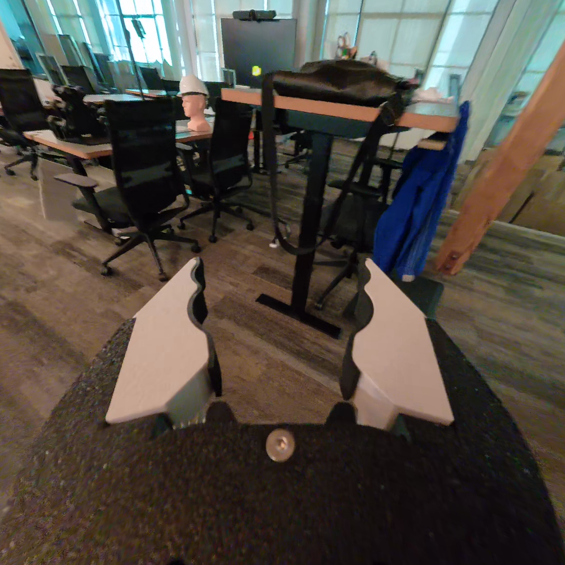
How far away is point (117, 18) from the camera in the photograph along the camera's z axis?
4822mm

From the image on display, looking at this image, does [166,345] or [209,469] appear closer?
[209,469]

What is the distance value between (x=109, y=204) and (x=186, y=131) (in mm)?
1179

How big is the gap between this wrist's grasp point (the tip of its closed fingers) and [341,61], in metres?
0.87

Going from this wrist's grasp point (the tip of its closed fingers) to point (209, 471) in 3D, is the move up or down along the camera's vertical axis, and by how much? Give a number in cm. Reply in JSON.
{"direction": "down", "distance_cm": 5.1}

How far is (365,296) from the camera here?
0.10 meters

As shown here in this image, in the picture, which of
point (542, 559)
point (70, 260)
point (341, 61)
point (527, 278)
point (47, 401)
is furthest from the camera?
point (527, 278)

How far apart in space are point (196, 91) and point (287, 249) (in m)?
1.90

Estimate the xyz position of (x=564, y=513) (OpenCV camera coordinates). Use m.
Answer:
(1.028, 0.843, 0.865)

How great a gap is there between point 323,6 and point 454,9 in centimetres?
232.2

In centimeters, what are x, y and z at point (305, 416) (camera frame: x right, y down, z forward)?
(10.4, 59.6, 105.1)

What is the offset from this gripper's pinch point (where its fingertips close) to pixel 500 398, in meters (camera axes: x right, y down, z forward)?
(1.084, 0.588, 1.024)

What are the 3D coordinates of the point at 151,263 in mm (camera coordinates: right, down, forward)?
(-983, -140, 1781)

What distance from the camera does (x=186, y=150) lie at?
1.66 m

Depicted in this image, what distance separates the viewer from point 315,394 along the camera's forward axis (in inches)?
44.54

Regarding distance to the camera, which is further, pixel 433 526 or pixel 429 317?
pixel 429 317

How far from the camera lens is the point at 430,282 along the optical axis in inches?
71.50

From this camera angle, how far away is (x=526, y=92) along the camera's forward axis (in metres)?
3.79

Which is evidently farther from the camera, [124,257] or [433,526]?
[124,257]

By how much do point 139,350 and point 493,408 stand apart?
0.10m

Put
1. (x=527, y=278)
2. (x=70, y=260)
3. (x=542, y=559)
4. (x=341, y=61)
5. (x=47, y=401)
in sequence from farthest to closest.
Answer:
(x=527, y=278) > (x=70, y=260) > (x=47, y=401) > (x=341, y=61) > (x=542, y=559)

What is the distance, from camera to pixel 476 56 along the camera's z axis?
409.5 cm

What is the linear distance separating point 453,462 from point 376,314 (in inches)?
1.89

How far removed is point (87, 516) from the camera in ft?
0.14

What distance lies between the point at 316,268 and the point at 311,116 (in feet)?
3.88

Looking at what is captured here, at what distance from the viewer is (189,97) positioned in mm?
2039

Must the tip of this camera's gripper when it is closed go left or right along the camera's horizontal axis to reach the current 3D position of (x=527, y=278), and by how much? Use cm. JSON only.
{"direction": "right", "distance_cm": 202.4}
